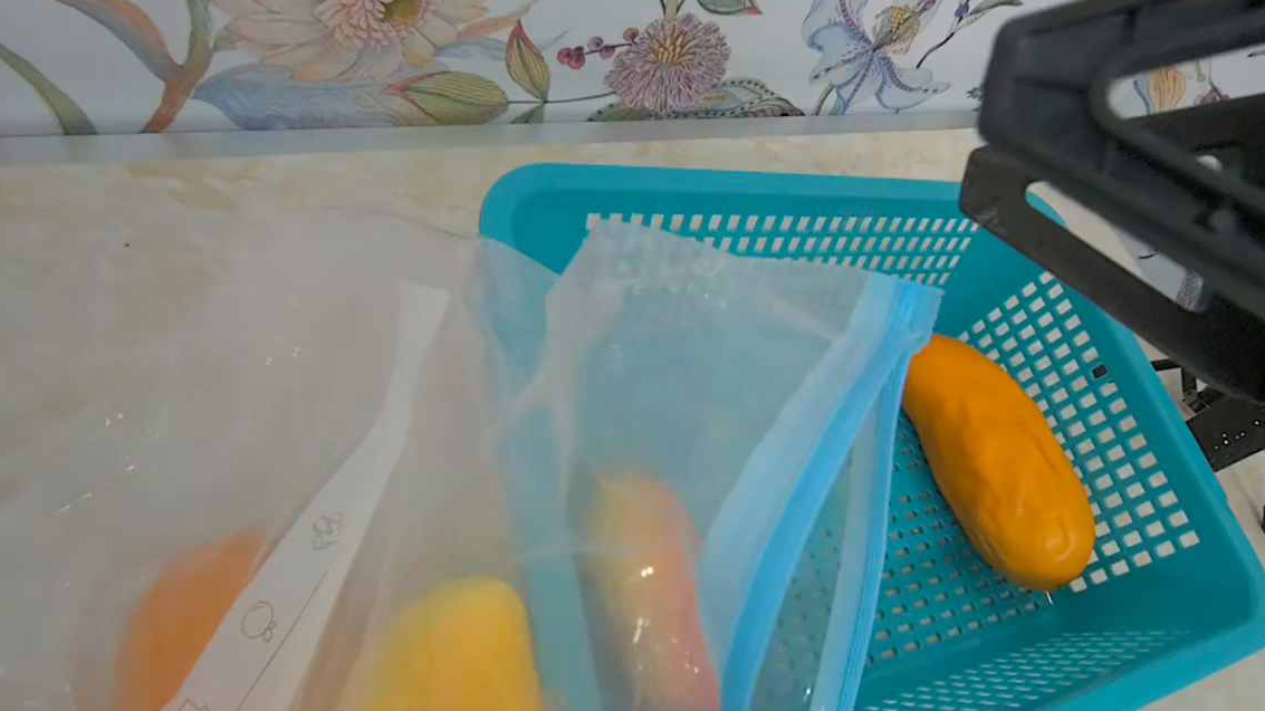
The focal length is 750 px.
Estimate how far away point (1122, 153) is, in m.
0.09
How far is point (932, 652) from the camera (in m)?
0.39
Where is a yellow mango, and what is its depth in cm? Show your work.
Location: (1005, 476)
Opposite edges: (943, 493), (1051, 431)
Size in pixels = √((1051 - 943)² + (493 - 431)²) = 125 px
Physical size ≈ 6.7 cm
Depth = focal length · physical size / size in pixels = 750 · 6.7 / 125 = 40.2 cm
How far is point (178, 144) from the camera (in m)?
0.39
